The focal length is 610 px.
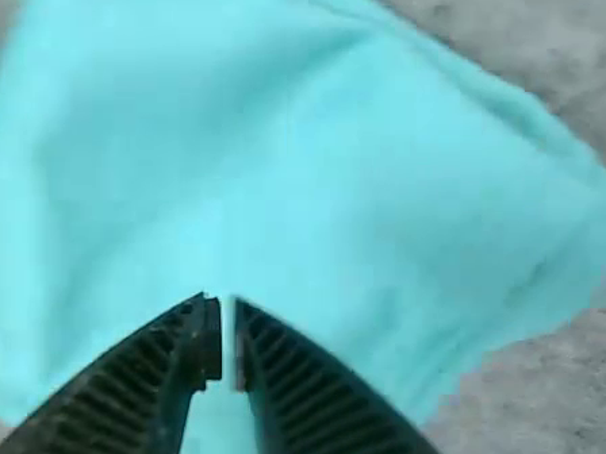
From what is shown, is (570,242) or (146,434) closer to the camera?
(146,434)

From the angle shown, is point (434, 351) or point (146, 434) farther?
point (434, 351)

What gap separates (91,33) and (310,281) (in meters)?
0.098

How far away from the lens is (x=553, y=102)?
0.623 feet

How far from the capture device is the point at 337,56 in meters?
0.175

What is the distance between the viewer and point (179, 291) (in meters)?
0.195

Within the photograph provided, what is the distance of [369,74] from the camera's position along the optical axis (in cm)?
17.7

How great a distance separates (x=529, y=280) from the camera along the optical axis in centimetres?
20.3

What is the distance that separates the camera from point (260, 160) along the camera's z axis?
0.604 feet

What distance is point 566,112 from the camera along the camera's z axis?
0.627ft

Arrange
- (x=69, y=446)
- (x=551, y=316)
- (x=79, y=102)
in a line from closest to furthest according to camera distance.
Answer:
(x=69, y=446) → (x=79, y=102) → (x=551, y=316)

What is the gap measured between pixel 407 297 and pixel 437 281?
0.035 ft

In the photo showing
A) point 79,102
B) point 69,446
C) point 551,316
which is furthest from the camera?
point 551,316

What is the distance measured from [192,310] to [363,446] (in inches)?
2.04

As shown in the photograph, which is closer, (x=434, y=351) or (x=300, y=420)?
(x=300, y=420)

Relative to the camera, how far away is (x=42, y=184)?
0.179 m

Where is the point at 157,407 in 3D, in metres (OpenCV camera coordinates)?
(-0.023, 0.029, 0.097)

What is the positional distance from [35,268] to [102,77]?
6.4 cm

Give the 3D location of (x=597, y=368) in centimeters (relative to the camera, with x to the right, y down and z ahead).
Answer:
(10.1, 4.9, 22.0)

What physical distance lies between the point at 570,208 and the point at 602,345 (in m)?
0.056

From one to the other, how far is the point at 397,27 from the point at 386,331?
0.095 metres

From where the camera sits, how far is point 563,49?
0.185 metres

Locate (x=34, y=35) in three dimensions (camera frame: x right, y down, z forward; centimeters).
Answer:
(-7.4, -5.3, 16.6)
